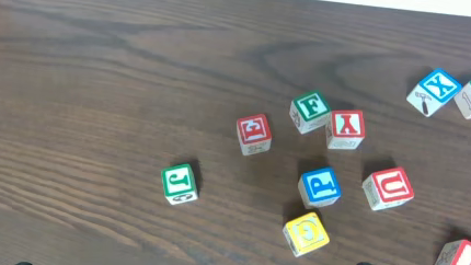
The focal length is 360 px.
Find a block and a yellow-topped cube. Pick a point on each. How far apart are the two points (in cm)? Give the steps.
Block: pixel (466, 263), depth ≈ 29.6 cm
Yellow-topped cube: pixel (305, 233), depth ≈ 32.4 cm
Offset across the image ≈ 12.9 cm
Depth offset = 32.4 − 29.6 = 2.8 cm
Distance = √(offset across the image² + depth offset²) = √(12.9² + 2.8²) = 13.2 cm
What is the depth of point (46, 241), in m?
0.388
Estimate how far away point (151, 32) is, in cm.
47.2
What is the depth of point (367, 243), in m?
0.341
